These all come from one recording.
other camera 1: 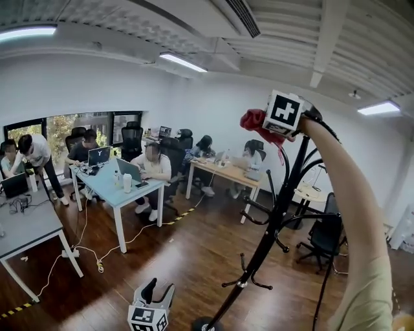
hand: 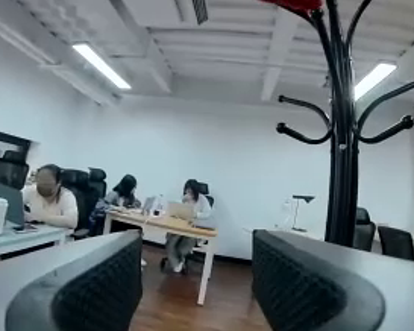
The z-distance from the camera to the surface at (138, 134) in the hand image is 3.81m.
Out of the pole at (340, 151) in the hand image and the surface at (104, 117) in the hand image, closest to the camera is the pole at (340, 151) in the hand image.
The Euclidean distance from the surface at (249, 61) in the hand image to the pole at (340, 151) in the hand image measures 2.92m.
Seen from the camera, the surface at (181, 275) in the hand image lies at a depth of 2.90m.
